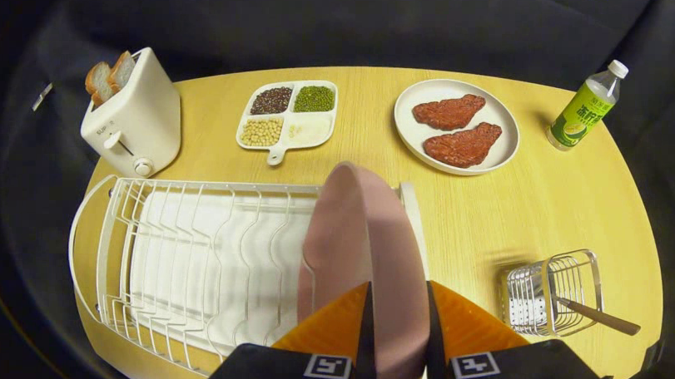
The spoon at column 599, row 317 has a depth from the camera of 135 mm.
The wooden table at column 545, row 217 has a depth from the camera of 306 mm.
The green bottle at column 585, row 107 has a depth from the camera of 266 mm.
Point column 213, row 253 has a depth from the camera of 311 mm.
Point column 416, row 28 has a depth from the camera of 449 mm.
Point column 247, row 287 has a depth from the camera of 287 mm.
